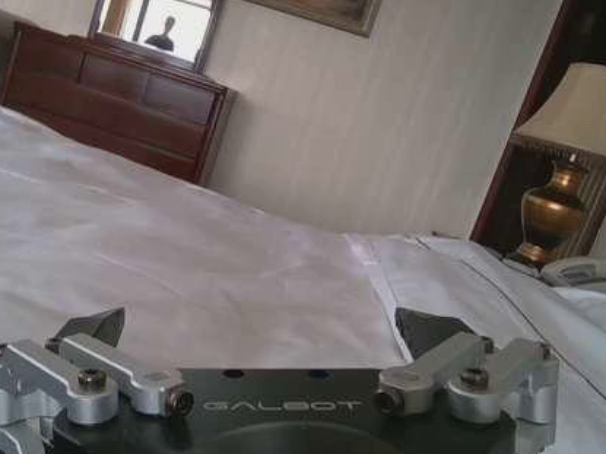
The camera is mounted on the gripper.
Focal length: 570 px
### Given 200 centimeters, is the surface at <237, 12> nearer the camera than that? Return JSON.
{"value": false}

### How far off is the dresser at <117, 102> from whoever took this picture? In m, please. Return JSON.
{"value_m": 2.810}

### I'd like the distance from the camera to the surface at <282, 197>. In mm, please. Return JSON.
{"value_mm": 3422}

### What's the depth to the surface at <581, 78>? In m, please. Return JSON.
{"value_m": 2.020}

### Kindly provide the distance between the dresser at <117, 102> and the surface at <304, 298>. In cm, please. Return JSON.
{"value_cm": 232.3}

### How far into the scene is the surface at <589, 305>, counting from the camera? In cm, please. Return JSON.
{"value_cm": 138.1}

